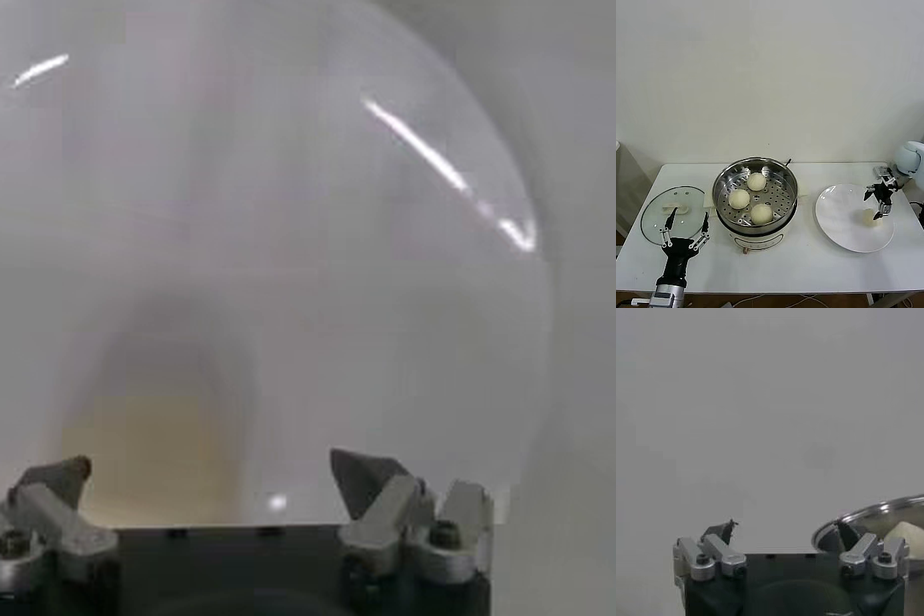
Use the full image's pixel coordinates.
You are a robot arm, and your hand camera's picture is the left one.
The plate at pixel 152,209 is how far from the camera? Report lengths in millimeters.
Around 296 millimeters.
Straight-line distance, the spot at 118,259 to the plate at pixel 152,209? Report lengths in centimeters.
About 2.8 centimeters, straight-line.
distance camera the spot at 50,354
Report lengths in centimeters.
28.1 centimeters from the camera.
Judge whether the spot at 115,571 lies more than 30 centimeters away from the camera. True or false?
False.
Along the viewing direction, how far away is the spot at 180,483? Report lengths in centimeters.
About 28.9 centimeters.
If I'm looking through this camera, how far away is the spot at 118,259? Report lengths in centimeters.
It's roughly 29.2 centimeters from the lens.
